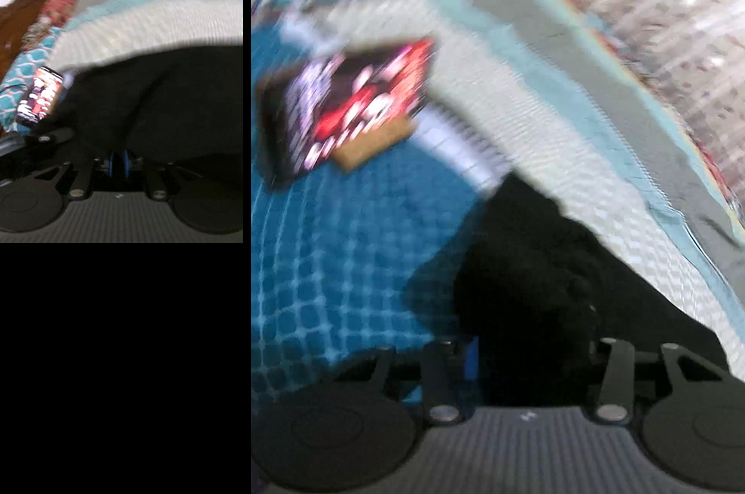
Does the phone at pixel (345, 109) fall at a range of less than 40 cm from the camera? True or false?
True.
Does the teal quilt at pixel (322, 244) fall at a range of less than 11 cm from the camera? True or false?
False.
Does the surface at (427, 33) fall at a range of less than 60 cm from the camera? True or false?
True.
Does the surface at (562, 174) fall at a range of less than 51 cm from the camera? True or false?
True.
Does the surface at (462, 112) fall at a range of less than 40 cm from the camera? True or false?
True.
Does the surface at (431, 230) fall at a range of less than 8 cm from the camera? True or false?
False.
